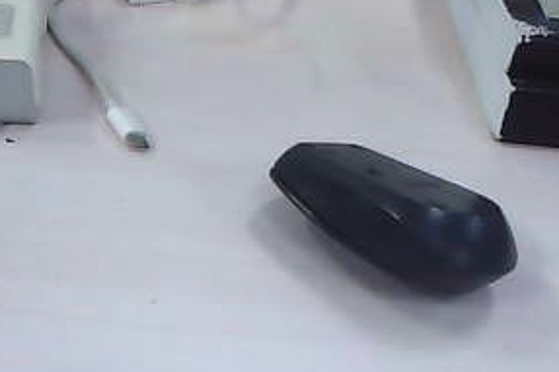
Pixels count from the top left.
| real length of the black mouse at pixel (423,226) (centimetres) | 9.7 |
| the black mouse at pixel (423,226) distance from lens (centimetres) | 30.2 |
